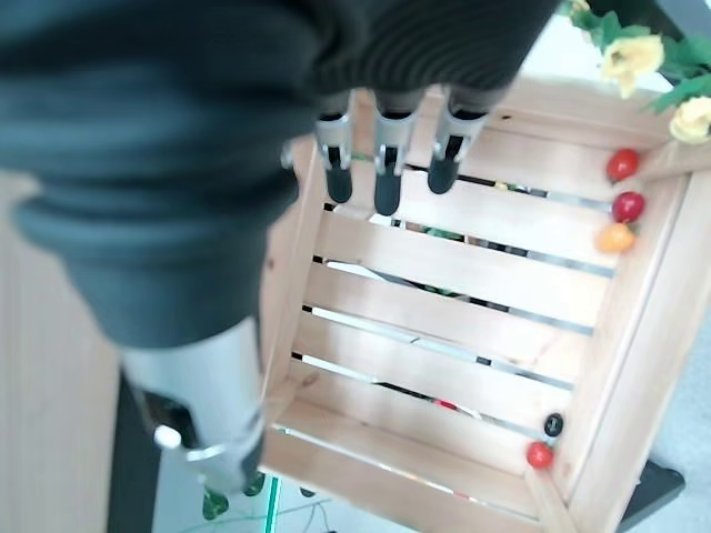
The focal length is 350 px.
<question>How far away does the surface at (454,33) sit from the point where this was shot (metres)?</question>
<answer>0.065</answer>
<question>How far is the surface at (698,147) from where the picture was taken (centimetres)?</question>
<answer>23.7</answer>
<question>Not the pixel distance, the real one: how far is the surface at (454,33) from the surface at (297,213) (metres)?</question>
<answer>0.287</answer>
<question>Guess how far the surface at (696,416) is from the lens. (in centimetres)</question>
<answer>46.0</answer>
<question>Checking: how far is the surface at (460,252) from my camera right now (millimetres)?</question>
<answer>367</answer>
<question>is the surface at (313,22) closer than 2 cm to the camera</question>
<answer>No.</answer>
